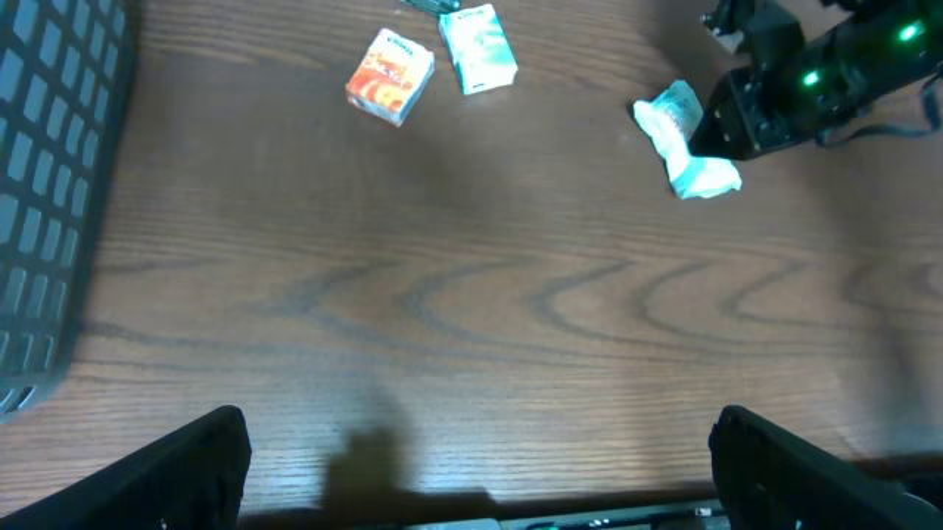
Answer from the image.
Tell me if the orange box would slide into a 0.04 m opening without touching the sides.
No.
